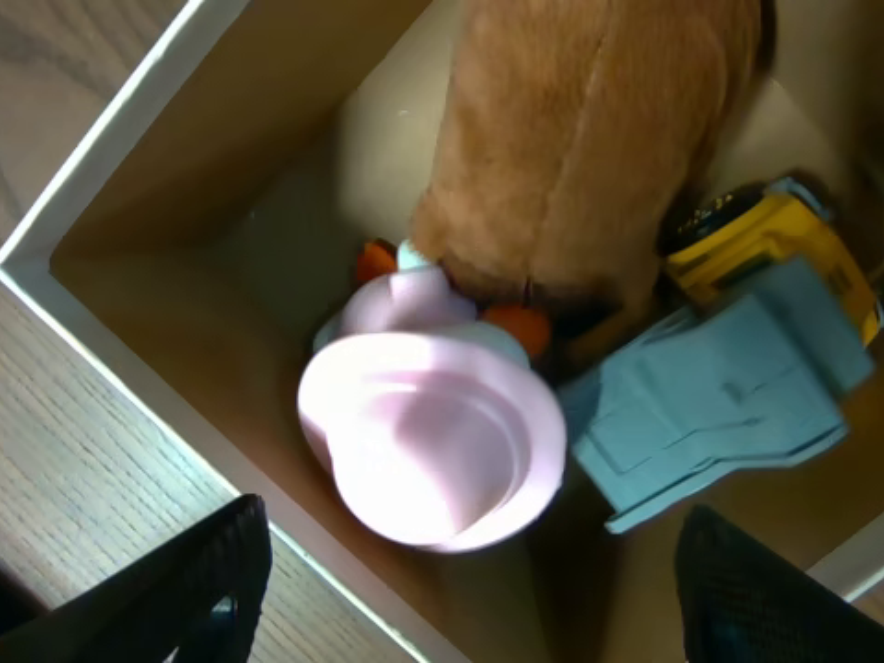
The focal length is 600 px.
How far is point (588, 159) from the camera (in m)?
0.13
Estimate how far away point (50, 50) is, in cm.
21.7
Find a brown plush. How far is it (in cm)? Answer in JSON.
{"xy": [599, 83], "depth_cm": 12.7}
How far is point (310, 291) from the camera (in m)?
0.23
